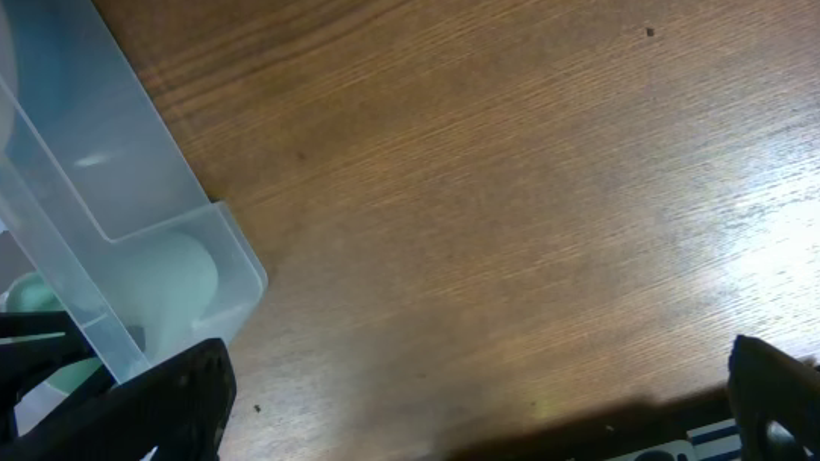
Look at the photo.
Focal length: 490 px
Q: lateral offset of the container seen at [71, 112] from the end effector's fingertips. [millimetres] Roughly is fine.
Answer:
260 mm to the left
